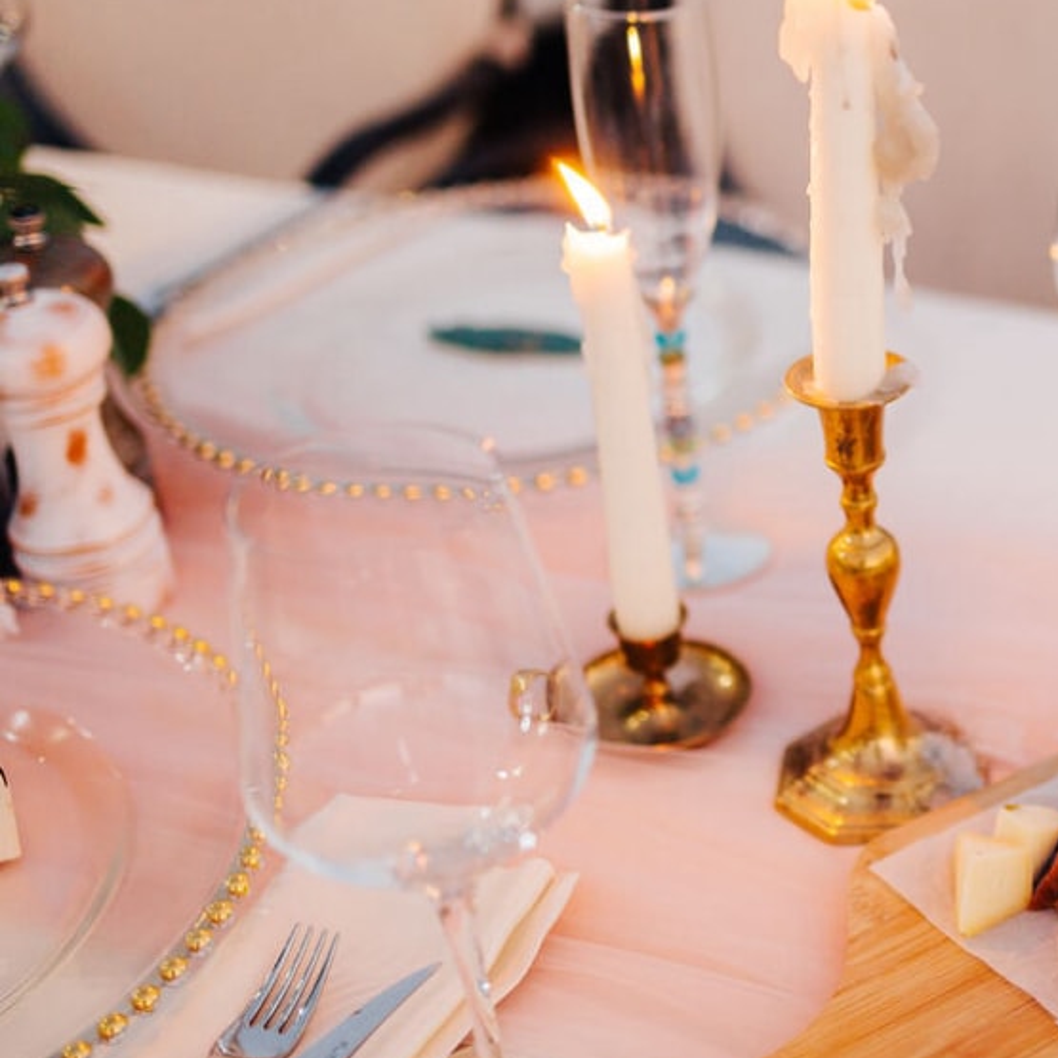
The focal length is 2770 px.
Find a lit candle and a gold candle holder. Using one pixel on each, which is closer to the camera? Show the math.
Lit candle: at (851, 155), depth ~ 84.6 cm
Gold candle holder: at (877, 721), depth ~ 94.9 cm
Depths: 84.6 < 94.9
Closer: lit candle
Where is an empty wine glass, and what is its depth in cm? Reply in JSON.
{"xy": [422, 757], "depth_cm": 85.2}
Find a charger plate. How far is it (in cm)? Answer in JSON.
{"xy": [429, 277], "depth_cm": 133.1}
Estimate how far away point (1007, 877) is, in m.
0.87
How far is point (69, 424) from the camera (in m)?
1.04
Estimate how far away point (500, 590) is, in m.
0.84
